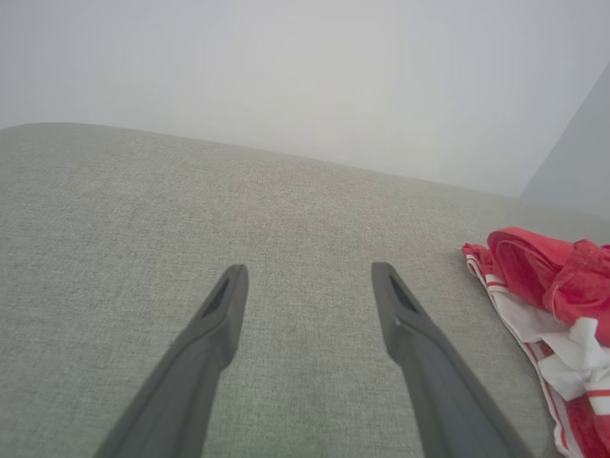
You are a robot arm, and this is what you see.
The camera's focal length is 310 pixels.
From the camera, how far is the garment near (608, 330)?
a. 0.020 meters
b. 0.183 meters
c. 0.041 meters
d. 0.087 meters
Answer:
b.
camera to the spot at pixel (434, 96) distance pls
a. 0.283 meters
b. 0.569 meters
c. 1.143 meters
d. 2.299 meters
Answer:
b.
How far apart are the spot at pixel (373, 327) and the garment near (608, 330) in real space, point to point?
a. 0.069 meters
b. 0.146 meters
Answer:
b.
How far apart are the spot at pixel (401, 424) and the spot at pixel (86, 255) in real space, point to point?
a. 0.367 meters
b. 0.586 meters
c. 0.144 meters
d. 0.230 meters
Answer:
d.
What's the as-the-crow-flies distance from the spot at pixel (476, 294) to the spot at pixel (434, 96)?
a. 0.455 meters
b. 0.662 meters
Answer:
a.
